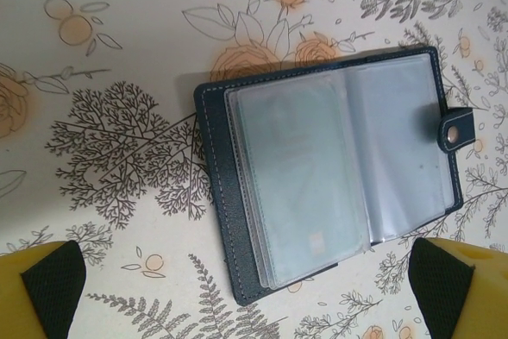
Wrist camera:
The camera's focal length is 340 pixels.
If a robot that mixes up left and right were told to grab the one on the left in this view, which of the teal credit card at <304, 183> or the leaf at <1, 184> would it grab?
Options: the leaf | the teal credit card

the teal credit card

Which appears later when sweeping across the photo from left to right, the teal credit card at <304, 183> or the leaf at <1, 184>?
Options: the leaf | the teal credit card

the teal credit card

